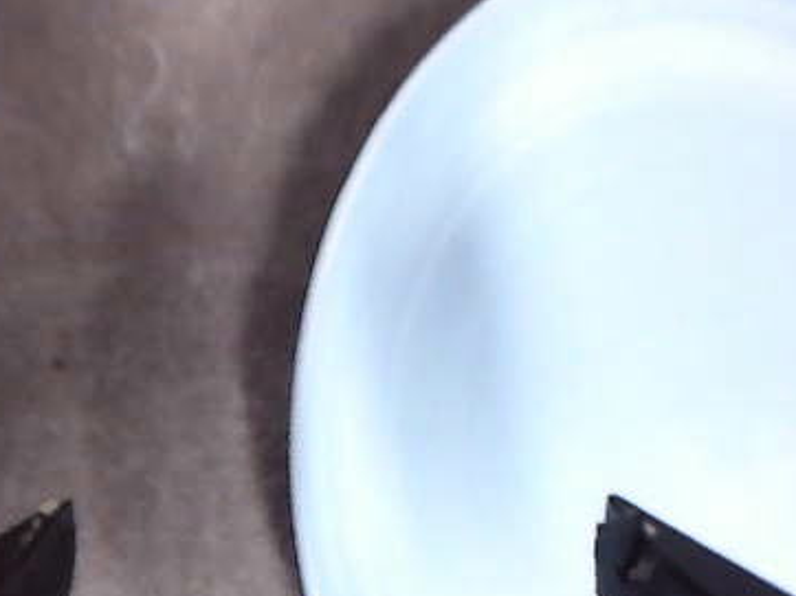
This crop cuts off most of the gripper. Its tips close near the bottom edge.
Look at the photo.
Which way is the plate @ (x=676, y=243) from the gripper, left or right?

Right.

In the wrist image, what vertical offset does the plate have from the end effector's pointing axis? Roughly is fine.

Up: 17mm.

What's the approach-axis offset to the plate from the fingertips? Roughly is fine.

90mm.

